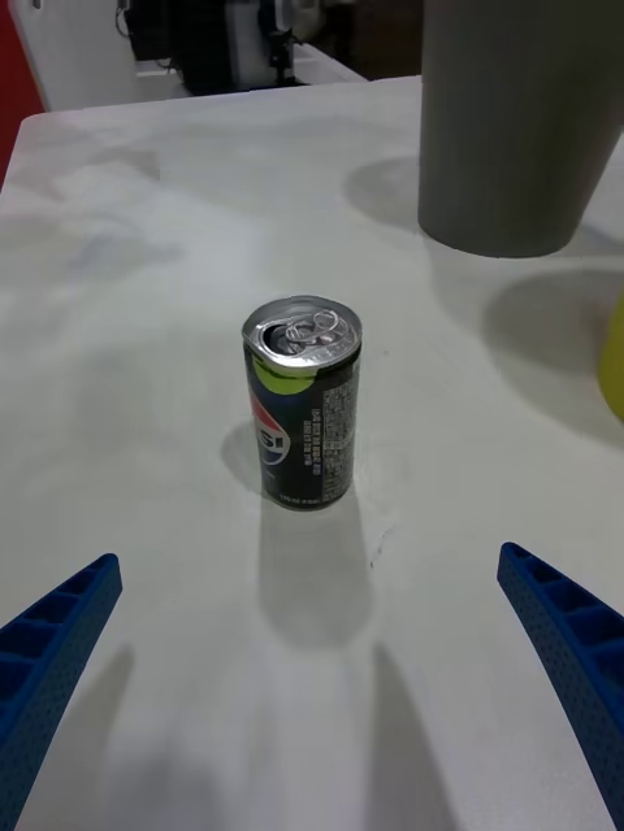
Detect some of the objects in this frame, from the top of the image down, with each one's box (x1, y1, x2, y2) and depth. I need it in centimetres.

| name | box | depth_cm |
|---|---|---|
| gray bin | [419, 0, 624, 257] | 37.3 |
| black soda can | [242, 296, 361, 509] | 20.9 |

